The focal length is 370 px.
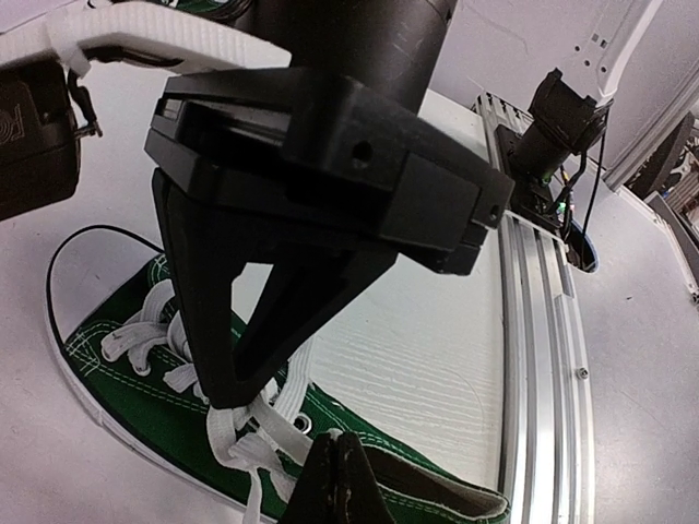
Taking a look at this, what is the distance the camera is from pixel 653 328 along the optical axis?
350 mm

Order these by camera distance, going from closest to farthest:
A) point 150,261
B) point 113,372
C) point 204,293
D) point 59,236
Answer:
point 204,293
point 113,372
point 150,261
point 59,236

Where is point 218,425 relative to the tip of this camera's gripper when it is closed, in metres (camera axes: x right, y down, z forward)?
(-0.043, 0.007, 0.022)

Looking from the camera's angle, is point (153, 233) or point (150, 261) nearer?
point (150, 261)

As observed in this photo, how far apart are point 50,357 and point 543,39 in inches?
27.16

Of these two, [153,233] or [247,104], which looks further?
[153,233]

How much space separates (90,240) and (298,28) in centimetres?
16.1

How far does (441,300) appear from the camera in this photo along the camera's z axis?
0.279 metres

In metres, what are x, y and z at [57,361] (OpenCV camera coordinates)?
(-0.156, 0.059, 0.159)

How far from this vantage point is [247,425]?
12.0 cm

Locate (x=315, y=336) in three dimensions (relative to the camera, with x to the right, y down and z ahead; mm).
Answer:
(-15, 49, 222)

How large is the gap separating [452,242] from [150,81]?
382 mm

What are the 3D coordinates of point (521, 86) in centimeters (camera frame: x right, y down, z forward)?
(30.2, -28.1, 52.7)

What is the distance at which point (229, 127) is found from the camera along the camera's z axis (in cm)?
7.2

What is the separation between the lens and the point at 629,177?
1.760 feet

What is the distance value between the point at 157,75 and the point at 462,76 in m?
0.449

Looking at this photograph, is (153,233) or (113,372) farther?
(153,233)

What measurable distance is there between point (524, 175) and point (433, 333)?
276 mm

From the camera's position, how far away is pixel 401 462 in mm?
135

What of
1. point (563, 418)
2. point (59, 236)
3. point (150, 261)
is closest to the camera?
point (150, 261)

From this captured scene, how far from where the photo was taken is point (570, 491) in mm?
194

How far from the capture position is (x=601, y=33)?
9.99 inches

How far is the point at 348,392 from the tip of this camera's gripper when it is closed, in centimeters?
12.1

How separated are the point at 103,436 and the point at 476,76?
2.091 feet

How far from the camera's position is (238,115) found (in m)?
0.068

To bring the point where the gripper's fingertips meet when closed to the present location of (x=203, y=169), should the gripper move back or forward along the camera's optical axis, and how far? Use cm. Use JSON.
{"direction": "back", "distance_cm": 2.9}

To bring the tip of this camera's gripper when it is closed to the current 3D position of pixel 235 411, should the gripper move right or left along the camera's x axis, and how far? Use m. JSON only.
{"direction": "left", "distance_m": 0.037}
